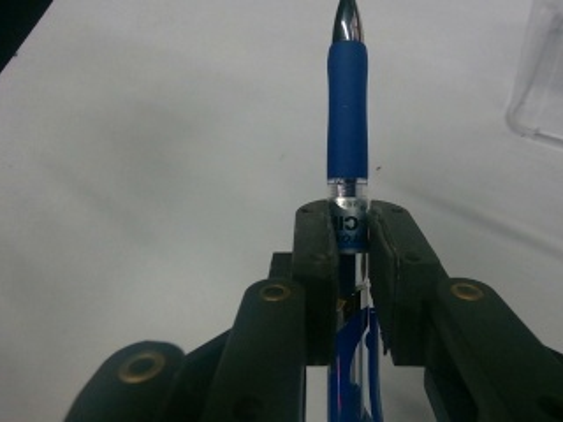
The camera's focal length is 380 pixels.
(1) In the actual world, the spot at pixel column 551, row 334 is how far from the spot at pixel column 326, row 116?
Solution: approx. 12.3 cm
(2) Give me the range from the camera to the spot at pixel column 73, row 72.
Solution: approx. 27.2 cm
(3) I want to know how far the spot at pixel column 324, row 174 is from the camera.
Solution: approx. 16.8 cm
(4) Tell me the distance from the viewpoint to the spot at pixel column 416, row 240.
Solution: approx. 7.7 cm
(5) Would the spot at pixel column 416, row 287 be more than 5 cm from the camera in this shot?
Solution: yes
